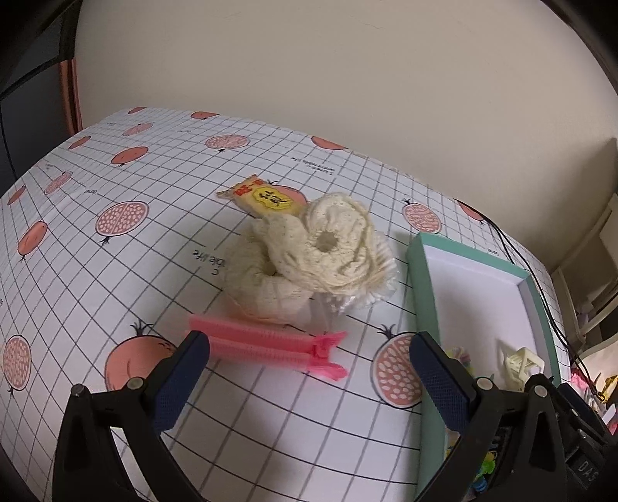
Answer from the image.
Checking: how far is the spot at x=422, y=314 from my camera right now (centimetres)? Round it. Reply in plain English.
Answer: The depth of the spot at x=422, y=314 is 19 cm.
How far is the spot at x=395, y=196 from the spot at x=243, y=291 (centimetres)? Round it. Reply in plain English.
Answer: The spot at x=395, y=196 and the spot at x=243, y=291 sit about 26 cm from each other.
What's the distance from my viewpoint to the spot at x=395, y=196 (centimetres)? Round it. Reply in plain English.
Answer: The range from the camera to the spot at x=395, y=196 is 31 cm.
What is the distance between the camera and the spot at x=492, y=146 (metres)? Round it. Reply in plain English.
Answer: Along the camera's viewing axis, the spot at x=492, y=146 is 0.30 m out.
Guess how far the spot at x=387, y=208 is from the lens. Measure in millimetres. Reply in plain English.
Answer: The z-distance from the camera to the spot at x=387, y=208 is 291 mm.
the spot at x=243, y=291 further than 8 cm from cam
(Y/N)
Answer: Y
